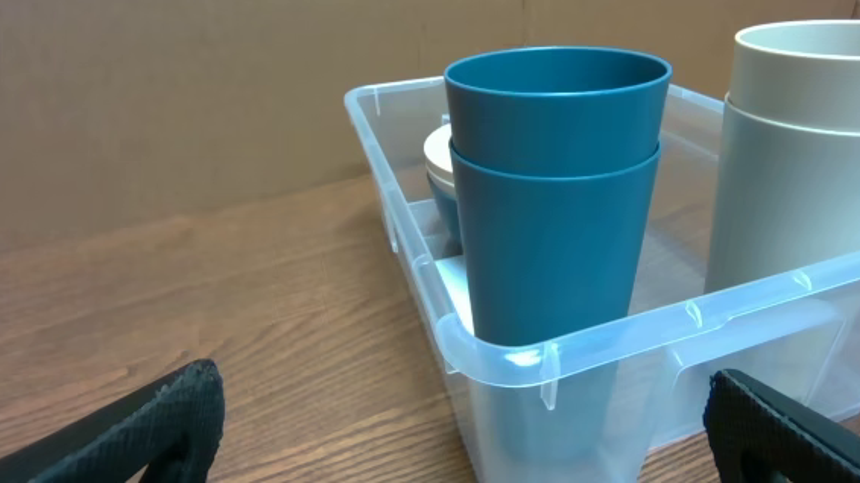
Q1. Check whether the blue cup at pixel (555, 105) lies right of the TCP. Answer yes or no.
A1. yes

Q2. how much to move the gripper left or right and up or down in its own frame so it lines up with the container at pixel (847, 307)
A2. right 16.9 centimetres and down 6.2 centimetres

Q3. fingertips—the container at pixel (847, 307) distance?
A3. roughly 20.9 centimetres

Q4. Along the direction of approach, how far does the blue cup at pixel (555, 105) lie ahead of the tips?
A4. roughly 8.6 centimetres

